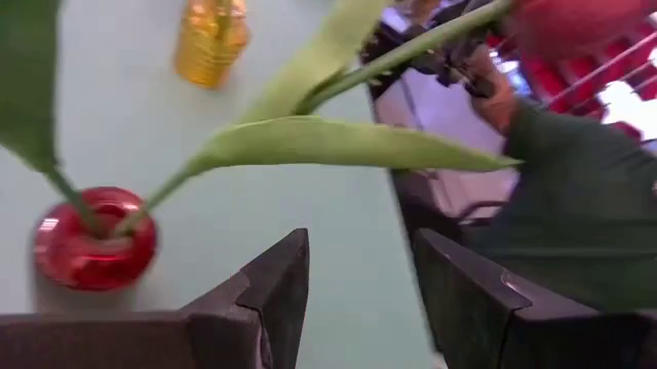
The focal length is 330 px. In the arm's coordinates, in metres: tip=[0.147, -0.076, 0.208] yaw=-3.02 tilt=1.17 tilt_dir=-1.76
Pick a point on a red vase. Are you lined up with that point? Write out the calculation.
Red vase: at (93, 241)
Spot straight below the gripper: below the image
Gap right in the image ≈ -0.076 m
Gap up in the image ≈ 0.021 m
Image right, in the arm's axes = (cos(yaw), sin(yaw)) = (cos(-3.02), sin(-3.02)) = (-0.993, -0.121)
Image up, in the arm's axes = (-sin(yaw), cos(yaw)) = (0.121, -0.993)
Move = gap right × image right + gap up × image up = -0.076 × (-0.993, -0.121) + 0.021 × (0.121, -0.993) = (0.078, -0.012) m
New position = tip + move = (0.147, -0.076) + (0.078, -0.012) = (0.225, -0.088) m
Distance to move = √(0.078² + (-0.012)²) = 0.079 m
Lined up (within 0.02 m)? 0.079 ≥ 0.02, so no
